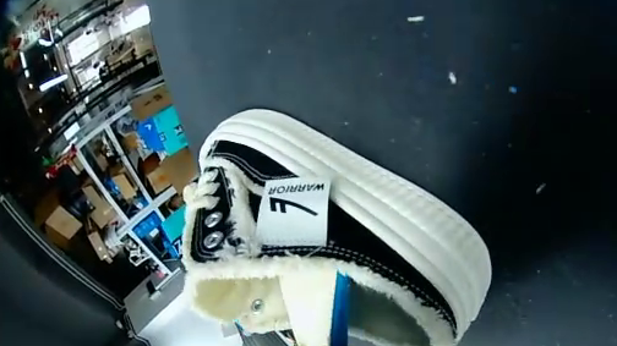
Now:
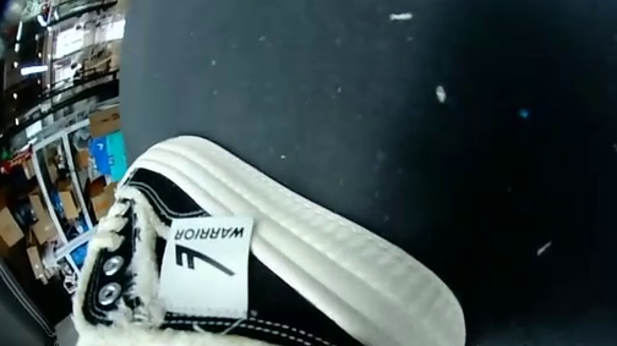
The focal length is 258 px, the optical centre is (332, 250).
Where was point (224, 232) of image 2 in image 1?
[309, 187]
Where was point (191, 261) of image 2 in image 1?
[283, 207]
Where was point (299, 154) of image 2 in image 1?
[357, 122]
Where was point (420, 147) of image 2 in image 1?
[445, 116]
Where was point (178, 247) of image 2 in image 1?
[272, 199]
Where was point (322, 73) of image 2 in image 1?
[365, 62]
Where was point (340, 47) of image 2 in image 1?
[375, 41]
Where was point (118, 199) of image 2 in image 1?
[204, 169]
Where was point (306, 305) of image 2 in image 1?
[373, 232]
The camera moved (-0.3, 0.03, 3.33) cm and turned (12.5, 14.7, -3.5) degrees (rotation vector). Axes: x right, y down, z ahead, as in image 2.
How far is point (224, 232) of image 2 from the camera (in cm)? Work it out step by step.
Match in image 1: (309, 187)
Lens distortion: too large to triangulate
Estimated depth: about 8.5 cm
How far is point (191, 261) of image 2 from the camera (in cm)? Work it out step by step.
Match in image 1: (283, 207)
Lens distortion: too large to triangulate
Estimated depth: about 8.1 cm
